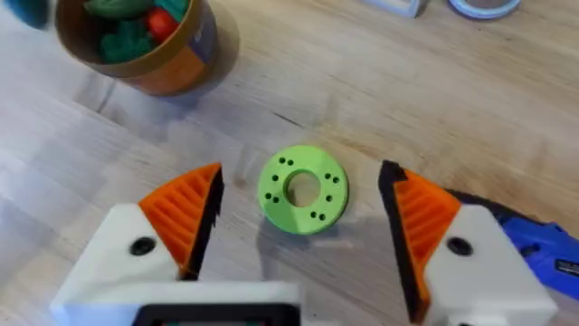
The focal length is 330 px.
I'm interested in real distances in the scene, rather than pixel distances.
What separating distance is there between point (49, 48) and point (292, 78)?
32.4 cm

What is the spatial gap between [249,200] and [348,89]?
16.1cm

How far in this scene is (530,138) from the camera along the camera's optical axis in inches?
12.74

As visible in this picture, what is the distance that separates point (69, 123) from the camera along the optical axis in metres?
0.399

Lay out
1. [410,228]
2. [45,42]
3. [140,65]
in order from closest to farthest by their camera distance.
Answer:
[410,228]
[140,65]
[45,42]

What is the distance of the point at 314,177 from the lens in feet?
1.124

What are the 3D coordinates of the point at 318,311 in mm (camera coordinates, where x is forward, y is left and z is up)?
(317, -24, -147)

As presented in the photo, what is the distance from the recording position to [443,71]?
34.9 cm

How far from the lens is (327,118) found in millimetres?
356

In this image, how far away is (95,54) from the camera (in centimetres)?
33.6

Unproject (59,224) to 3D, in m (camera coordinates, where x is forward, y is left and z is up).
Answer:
(0.373, 0.265, -0.075)

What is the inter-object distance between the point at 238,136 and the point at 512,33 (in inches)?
12.24

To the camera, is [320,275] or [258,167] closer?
[320,275]

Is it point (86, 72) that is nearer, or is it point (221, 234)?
point (221, 234)

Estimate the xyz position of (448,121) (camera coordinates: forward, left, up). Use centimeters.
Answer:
(33.8, -15.8, 3.7)

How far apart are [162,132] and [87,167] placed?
98 mm

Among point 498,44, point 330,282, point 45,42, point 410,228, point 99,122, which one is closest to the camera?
point 410,228

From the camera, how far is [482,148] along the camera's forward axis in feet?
1.075

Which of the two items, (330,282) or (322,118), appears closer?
(330,282)

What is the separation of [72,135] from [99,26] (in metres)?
0.135

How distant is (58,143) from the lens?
0.395m

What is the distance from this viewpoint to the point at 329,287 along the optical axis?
1.050ft

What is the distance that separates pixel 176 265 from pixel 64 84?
39.2 cm
